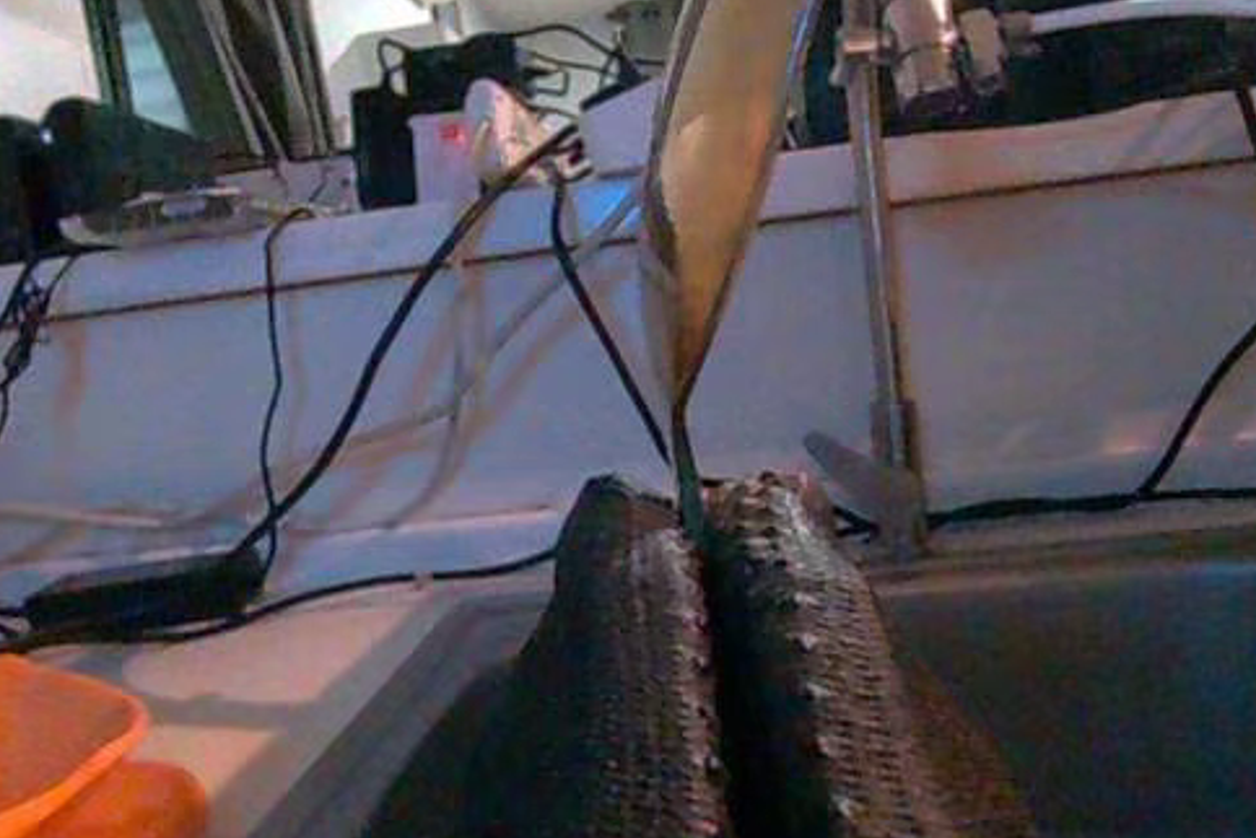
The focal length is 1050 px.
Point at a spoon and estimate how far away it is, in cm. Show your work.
Position in the image: (738, 84)
Edge pixels: (652, 150), (768, 178)
Size in pixels = sqrt((768 - 652)^2 + (178 - 150)^2) = 119 px
Actual size ≈ 1.2 cm
Distance from the camera = focal length * actual size / size in pixels = 1050 * 1.2 / 119 = 10.6 cm
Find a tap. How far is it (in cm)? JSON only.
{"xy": [873, 172], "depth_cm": 53.9}
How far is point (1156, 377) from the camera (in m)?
0.59
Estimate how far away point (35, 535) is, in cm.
67.7
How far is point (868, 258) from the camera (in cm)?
54.9
